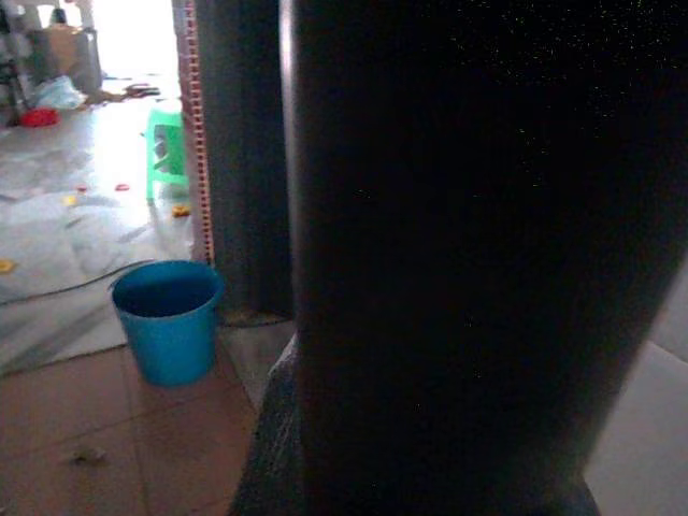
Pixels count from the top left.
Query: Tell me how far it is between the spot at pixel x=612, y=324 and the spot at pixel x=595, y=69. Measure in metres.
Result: Roughly 0.034 meters.
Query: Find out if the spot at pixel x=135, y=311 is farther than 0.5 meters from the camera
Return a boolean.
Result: True
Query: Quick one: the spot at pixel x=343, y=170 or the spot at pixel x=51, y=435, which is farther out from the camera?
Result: Looks like the spot at pixel x=51, y=435.
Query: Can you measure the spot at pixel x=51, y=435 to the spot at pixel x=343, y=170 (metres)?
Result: Estimated: 1.171 meters.
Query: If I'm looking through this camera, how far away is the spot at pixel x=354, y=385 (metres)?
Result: About 0.070 meters from the camera.
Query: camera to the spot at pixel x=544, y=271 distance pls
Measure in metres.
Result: The depth is 0.062 meters.
